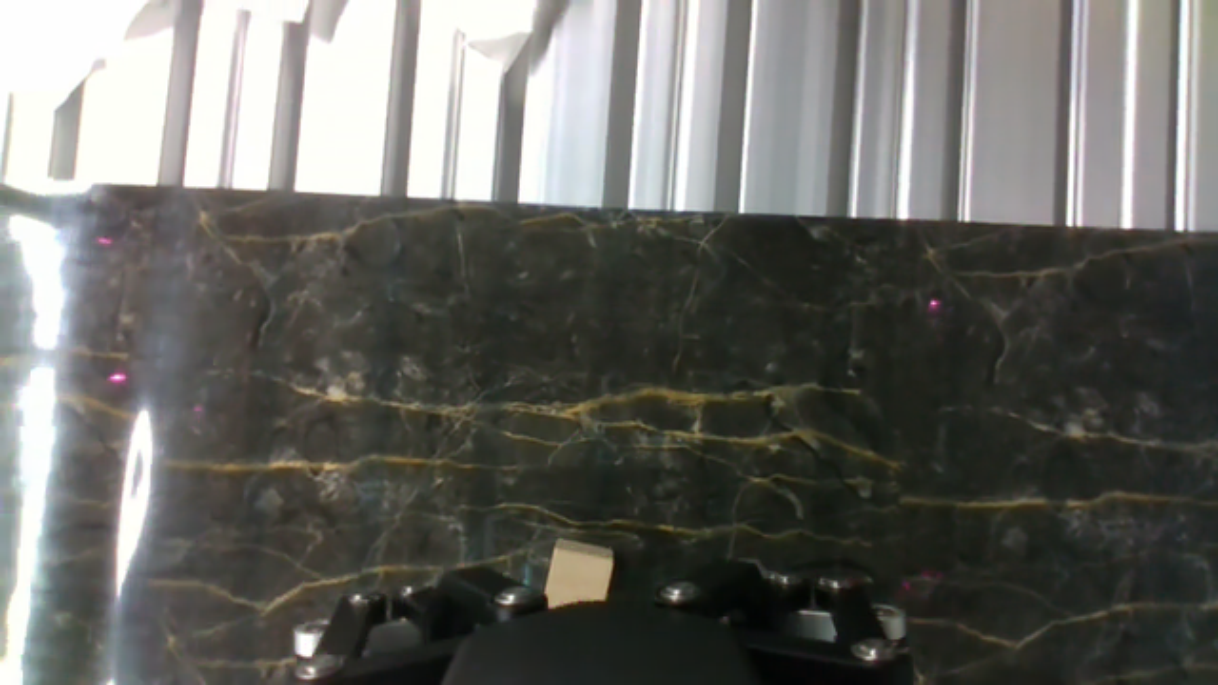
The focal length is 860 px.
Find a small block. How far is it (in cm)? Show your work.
Position in the image: (577, 569)
Edge pixels: (549, 571), (609, 583)
Span in the image = sqrt((609 - 549)^2 + (583 - 571)^2) = 61 px
True span: about 2.0 cm
Distance = focal length * true span / span in the image = 860 * 2.0 / 61 = 28.2 cm
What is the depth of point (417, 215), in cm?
30.5
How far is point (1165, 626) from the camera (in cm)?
28.4
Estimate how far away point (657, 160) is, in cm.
30.3
